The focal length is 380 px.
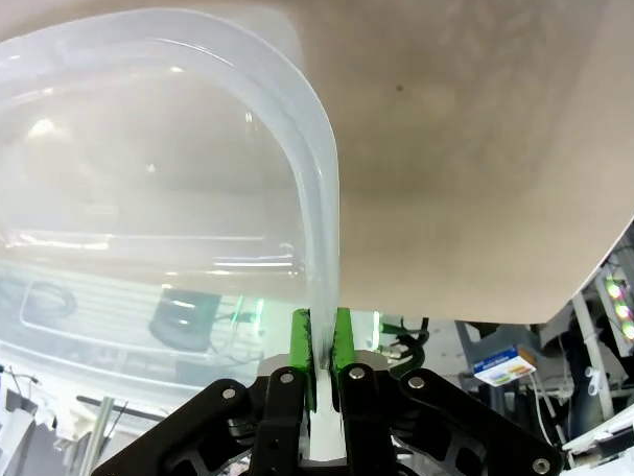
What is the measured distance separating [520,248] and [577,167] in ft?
0.225

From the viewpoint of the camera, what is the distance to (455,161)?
0.596 feet

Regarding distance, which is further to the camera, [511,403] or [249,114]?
[511,403]

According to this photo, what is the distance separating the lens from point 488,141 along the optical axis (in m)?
0.171

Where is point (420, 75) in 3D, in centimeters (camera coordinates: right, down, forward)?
(4.5, -7.1, 15.1)

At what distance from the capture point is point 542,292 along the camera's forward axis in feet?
0.831

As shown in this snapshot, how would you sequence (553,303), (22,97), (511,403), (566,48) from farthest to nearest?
(511,403) → (553,303) → (22,97) → (566,48)

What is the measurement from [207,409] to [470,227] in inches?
6.99

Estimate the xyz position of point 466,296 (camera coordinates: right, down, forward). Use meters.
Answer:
(0.110, 0.043, 0.262)

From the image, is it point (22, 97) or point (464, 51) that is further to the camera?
point (22, 97)

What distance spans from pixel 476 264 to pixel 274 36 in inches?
7.28

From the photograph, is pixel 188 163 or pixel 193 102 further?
pixel 188 163

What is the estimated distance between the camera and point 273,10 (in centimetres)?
13.5

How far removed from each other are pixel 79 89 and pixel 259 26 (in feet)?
0.338

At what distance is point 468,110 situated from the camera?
16.0cm

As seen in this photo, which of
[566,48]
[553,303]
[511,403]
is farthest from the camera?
[511,403]

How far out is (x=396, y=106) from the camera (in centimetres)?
16.4

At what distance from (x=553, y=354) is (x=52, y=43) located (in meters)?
2.347

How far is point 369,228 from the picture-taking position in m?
0.221

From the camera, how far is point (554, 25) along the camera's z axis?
12.3cm

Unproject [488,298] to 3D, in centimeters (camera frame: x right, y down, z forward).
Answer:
(12.8, 4.4, 26.2)

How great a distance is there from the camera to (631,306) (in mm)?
1225

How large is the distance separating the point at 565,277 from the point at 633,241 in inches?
52.64
